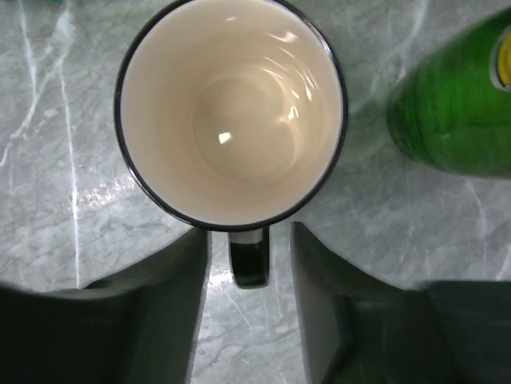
Question: What is the vector from the point where the gripper's fingertips close together to the handle? Camera axes: x right, y down, z forward. Unit: inches.
Answer: (0.0, 0.2, -0.6)

Question: Give the position of the mug in the camera frame (x right, y down, z forward), in inches.
Answer: (-0.7, -2.2, 7.8)

